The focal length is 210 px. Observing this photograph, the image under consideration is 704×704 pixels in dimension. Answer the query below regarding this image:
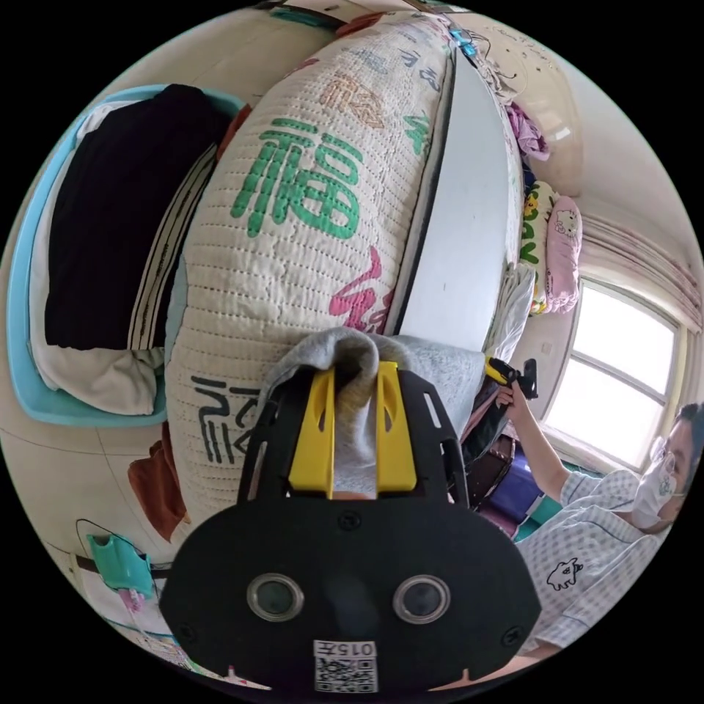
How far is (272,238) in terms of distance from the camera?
9.4 centimetres

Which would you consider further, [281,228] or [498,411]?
[498,411]

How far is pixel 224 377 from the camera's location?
0.103 m

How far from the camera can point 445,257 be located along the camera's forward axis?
192 millimetres

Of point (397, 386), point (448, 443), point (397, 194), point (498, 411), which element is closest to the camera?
point (448, 443)

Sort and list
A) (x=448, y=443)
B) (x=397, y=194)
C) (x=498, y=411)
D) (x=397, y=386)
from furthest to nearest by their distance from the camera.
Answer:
(x=498, y=411) → (x=397, y=194) → (x=397, y=386) → (x=448, y=443)

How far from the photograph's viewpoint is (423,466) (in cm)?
6.4

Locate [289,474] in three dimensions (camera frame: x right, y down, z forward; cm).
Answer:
(-2.3, 4.0, 6.3)

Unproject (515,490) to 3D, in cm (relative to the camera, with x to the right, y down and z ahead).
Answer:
(94.0, 76.6, 81.4)

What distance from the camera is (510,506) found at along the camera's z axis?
0.812 m

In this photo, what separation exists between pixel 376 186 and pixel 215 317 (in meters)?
0.147

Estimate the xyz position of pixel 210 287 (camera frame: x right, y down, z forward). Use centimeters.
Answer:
(-7.5, -3.8, 8.9)

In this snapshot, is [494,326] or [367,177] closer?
[367,177]

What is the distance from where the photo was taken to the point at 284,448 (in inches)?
2.76

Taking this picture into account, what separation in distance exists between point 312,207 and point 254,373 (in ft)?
0.337

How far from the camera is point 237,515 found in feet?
0.143

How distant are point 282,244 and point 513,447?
1481 millimetres

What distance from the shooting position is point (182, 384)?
0.097m

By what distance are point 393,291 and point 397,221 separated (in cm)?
6.2

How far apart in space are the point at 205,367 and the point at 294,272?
0.073 m

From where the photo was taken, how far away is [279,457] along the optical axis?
0.067 metres

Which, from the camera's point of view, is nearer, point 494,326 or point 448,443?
point 448,443
